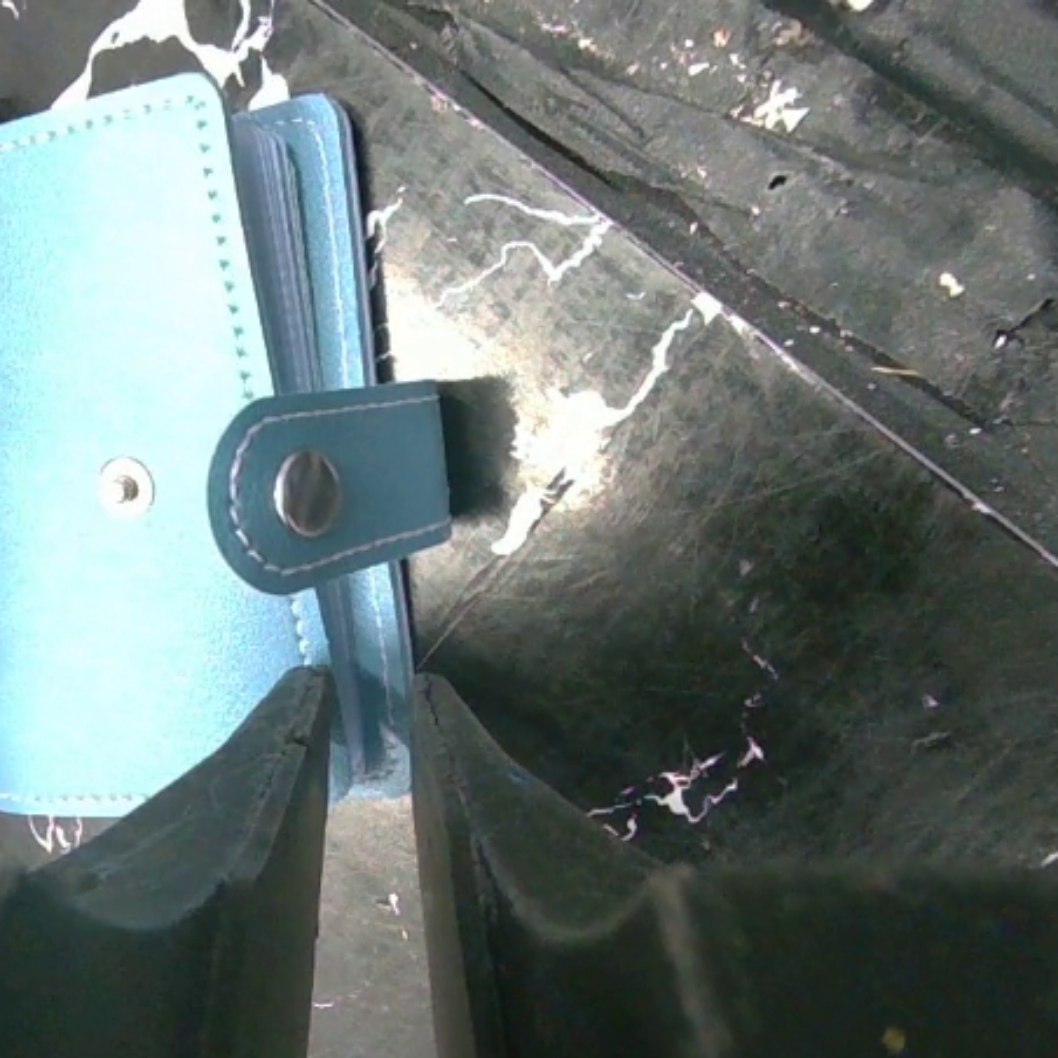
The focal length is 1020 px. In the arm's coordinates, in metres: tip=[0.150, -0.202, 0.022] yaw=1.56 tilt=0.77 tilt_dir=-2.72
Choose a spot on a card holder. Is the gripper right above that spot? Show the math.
Card holder: pixel (120, 239)
Spot straight below the gripper: (371, 687)
Offset right in the picture ≈ -0.031 m
Offset up in the picture ≈ 0.065 m
Picture right, in the arm's axes = (cos(yaw), sin(yaw)) = (cos(1.56), sin(1.56)) = (0.011, 1.000)
Picture up, in the arm's axes = (-sin(yaw), cos(yaw)) = (-1.000, 0.011)
Move = offset right × picture right + offset up × picture up = -0.031 × (0.011, 1.000) + 0.065 × (-1.000, 0.011) = (-0.065, -0.030) m
Goal = tip + move = (0.150, -0.202) + (-0.065, -0.030) = (0.085, -0.232) m
Distance to move = √((-0.065)² + (-0.030)²) = 0.072 m
Lined up (within 0.02 m)? 0.072 ≥ 0.02, so no
